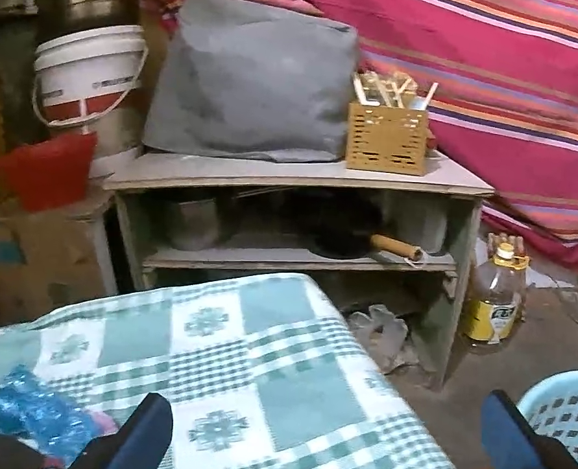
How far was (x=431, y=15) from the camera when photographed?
2.990 feet

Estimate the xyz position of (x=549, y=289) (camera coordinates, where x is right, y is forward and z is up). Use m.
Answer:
(1.038, 1.352, -0.194)

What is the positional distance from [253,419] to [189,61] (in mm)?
733

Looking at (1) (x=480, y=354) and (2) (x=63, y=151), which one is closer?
(2) (x=63, y=151)

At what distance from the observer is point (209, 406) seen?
1.032 feet

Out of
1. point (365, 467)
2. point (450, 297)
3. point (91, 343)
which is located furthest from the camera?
point (450, 297)

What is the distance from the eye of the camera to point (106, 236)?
724mm

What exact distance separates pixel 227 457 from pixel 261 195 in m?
0.894

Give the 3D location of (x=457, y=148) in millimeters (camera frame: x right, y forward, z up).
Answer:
(467, 1046, 254)

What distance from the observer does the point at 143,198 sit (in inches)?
33.25

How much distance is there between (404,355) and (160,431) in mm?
981

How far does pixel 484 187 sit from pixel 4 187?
108.7 cm

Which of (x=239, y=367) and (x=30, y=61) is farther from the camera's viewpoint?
(x=30, y=61)

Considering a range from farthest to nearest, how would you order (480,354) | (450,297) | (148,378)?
(480,354), (450,297), (148,378)

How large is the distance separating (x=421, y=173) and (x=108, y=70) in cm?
74.2

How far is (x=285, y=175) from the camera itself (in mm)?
734

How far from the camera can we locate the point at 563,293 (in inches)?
53.15

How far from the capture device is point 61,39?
750 mm

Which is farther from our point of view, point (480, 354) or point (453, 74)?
point (480, 354)

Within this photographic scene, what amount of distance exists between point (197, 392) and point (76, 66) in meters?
0.825

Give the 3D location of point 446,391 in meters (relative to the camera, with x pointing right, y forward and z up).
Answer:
(0.412, 0.934, -0.406)

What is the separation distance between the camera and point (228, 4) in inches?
29.75

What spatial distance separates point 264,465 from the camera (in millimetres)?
258
